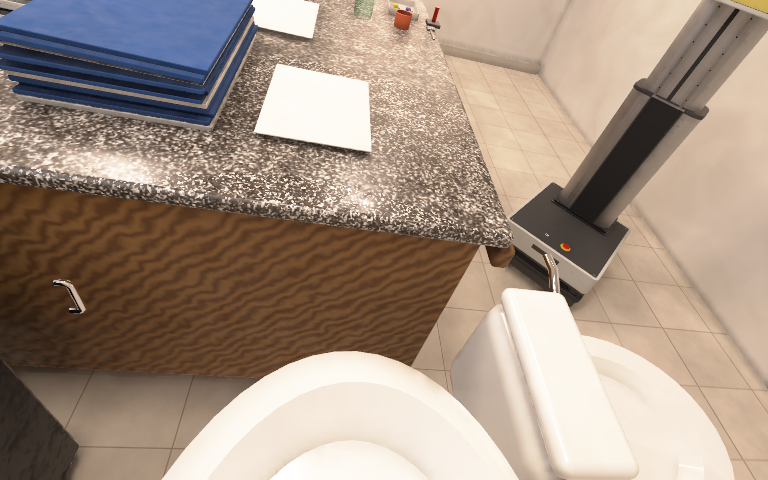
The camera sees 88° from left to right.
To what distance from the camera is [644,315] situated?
6.673 feet

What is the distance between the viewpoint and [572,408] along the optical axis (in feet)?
2.080

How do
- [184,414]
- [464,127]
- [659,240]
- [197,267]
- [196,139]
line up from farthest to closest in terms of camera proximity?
1. [659,240]
2. [184,414]
3. [464,127]
4. [197,267]
5. [196,139]

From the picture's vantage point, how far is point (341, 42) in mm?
1368

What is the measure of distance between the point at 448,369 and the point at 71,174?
4.375 feet

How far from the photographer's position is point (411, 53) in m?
1.446

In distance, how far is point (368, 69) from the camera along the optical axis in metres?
1.263

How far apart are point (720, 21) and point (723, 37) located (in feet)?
0.185

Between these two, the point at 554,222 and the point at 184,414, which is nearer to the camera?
the point at 184,414

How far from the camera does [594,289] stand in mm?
2086

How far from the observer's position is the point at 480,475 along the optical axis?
14.93 inches

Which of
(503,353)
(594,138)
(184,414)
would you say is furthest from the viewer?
(594,138)

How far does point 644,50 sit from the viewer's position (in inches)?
112.52

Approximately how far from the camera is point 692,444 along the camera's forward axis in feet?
3.101

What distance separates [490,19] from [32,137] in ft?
13.447

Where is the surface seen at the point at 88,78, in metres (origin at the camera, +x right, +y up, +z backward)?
(-0.566, 0.309, -0.767)

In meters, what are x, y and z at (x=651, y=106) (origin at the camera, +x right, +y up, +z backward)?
(1.106, 0.552, -1.657)

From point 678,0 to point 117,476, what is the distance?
3790mm

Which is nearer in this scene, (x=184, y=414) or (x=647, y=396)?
(x=647, y=396)

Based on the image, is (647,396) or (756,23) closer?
(647,396)

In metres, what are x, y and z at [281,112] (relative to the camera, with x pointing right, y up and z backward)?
(-0.241, 0.300, -0.942)

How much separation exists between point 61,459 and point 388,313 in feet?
2.937

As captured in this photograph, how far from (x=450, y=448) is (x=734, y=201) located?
252.4 cm
